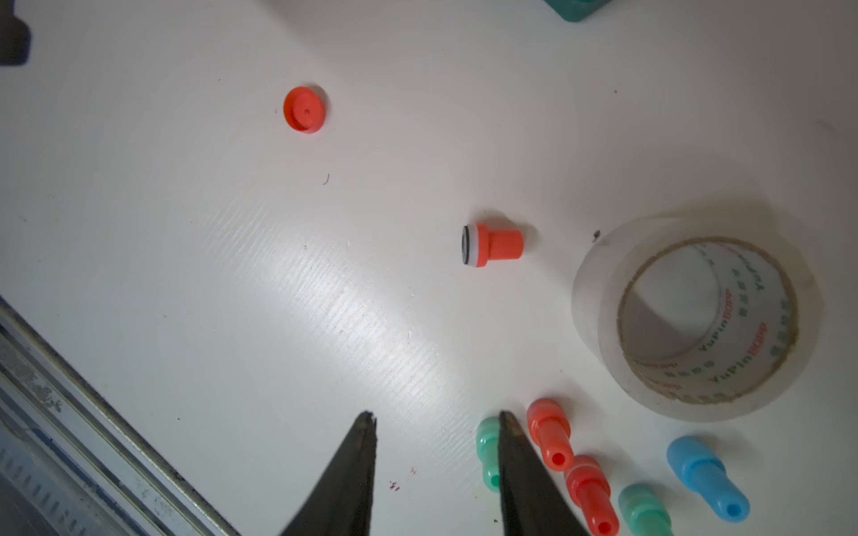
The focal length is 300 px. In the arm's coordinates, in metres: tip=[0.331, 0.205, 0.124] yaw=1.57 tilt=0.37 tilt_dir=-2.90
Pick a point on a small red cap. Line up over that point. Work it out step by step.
Small red cap: at (302, 105)
Going straight down, the gripper lands at: (452, 324)
Offset right in the image ≈ -0.102 m
Offset up in the image ≈ 0.137 m
Image right, in the arm's axes = (cos(yaw), sin(yaw)) = (cos(1.57), sin(1.57)) = (0.001, 1.000)
Image up, in the arm's axes = (-sin(yaw), cos(yaw)) = (-1.000, 0.001)
Move = offset right × image right + offset up × image up = -0.102 × (0.001, 1.000) + 0.137 × (-1.000, 0.001) = (-0.137, -0.102) m
Goal = tip + move = (0.331, 0.205) + (-0.137, -0.102) = (0.194, 0.103) m
Length of the move = √((-0.137)² + (-0.102)²) = 0.171 m
Lined up before the move (within 0.02 m)? 0.171 ≥ 0.02, so no
